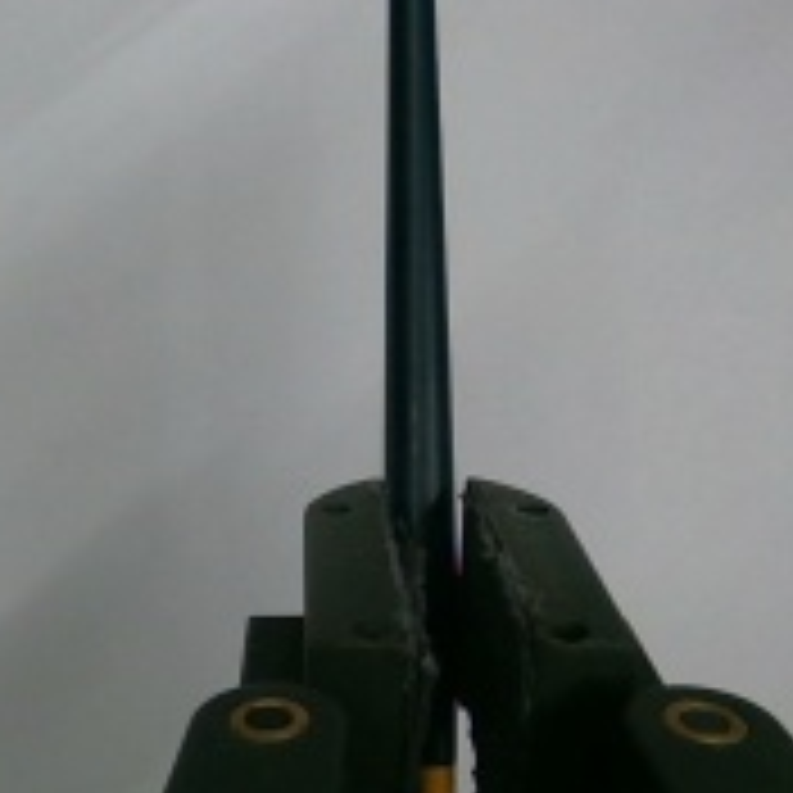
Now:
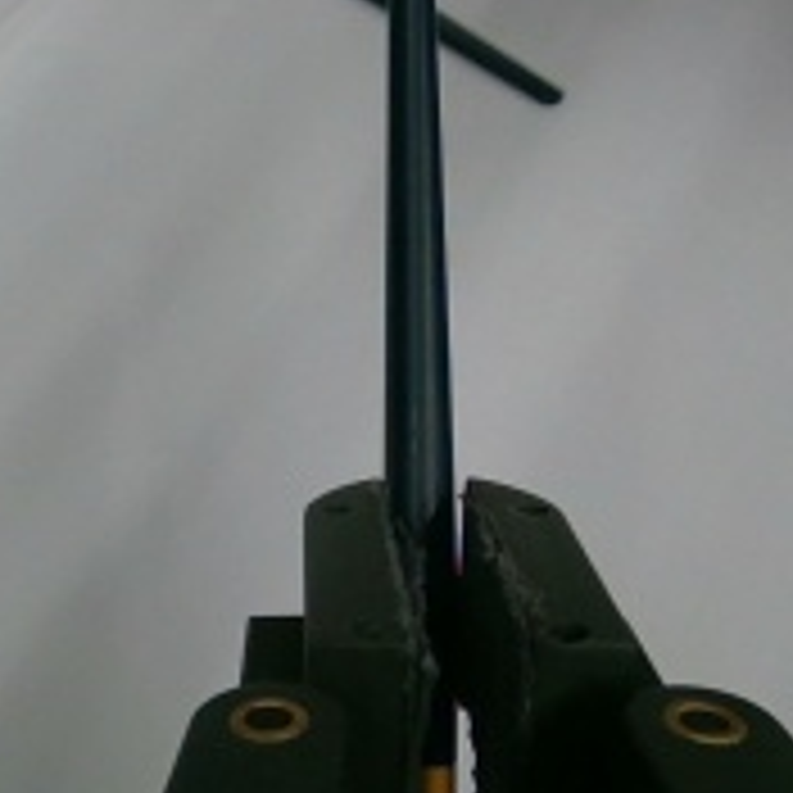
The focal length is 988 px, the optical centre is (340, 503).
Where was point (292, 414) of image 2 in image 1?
[628, 317]
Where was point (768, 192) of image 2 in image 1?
out of view
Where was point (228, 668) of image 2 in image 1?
hidden
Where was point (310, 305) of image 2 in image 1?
[664, 205]
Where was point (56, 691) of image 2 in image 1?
hidden
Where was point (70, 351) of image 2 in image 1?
hidden
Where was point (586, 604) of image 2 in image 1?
on the gripper
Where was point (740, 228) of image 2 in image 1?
out of view
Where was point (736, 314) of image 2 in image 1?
out of view
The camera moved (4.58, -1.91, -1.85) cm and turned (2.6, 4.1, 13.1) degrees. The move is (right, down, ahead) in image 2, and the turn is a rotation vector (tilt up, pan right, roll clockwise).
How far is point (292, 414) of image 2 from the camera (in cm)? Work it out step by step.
Match in image 1: (628, 317)
Lens distortion: small
Without the rotation = (628, 317) rotated by (-2.6, -4.1, -13.1) degrees = (508, 315)
Parallax in x = 508 - 292 = 216 px
Pixels from centre = 508 - 340 = 168 px
Depth = (focal length * move right - pixels from centre * move ahead) / parallax = (988 * 4.58 - 168 * (-1.85)) / 216 = (4525.04 - (-310.8)) / 216 = 4835.84 / 216 = 22.4 cm
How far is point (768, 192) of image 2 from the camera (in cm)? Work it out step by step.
Match in image 1: out of view, so can't triangulate
Depth ~ 26.2 cm
